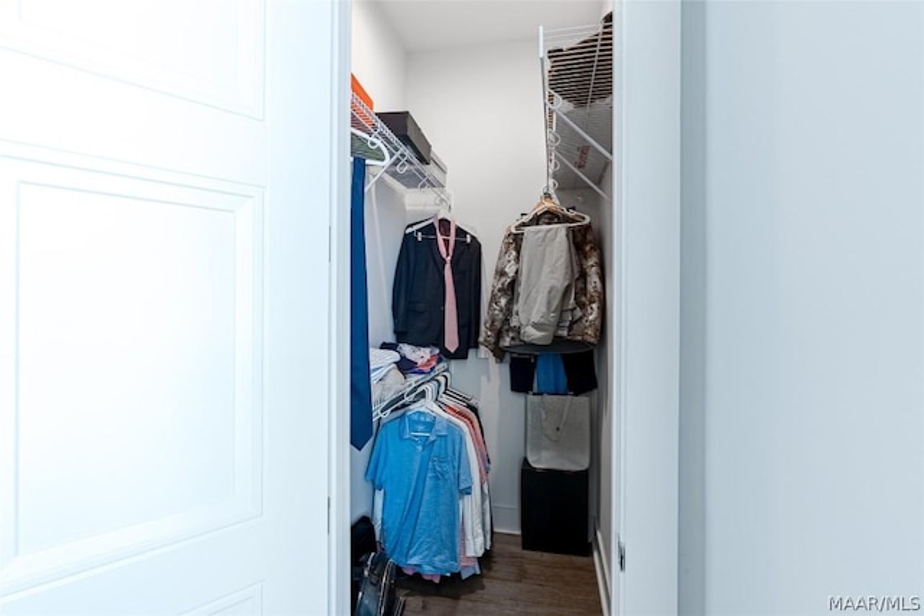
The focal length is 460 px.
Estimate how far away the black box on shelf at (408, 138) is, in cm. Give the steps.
Endpoints: (379, 112), (428, 164)
Physical span ≈ 31.5 cm
Span in the image = √((428 − 379)² + (164 − 112)²) = 71 px
Distance = focal length × physical span ÷ span in the image = 460 × 31.5 ÷ 71 = 204.1 cm
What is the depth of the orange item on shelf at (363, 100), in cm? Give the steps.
Endpoints: (351, 72), (369, 128)
Physical span ≈ 21.7 cm
Span in the image = √((369 − 351)² + (128 − 72)²) = 59 px
Distance = focal length × physical span ÷ span in the image = 460 × 21.7 ÷ 59 = 169.2 cm
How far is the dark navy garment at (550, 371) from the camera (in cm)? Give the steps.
Endpoints: (550, 353), (550, 394)
Physical span ≈ 24.2 cm
Span in the image = 394 − 353 = 41 px
Distance = focal length × physical span ÷ span in the image = 460 × 24.2 ÷ 41 = 271.5 cm
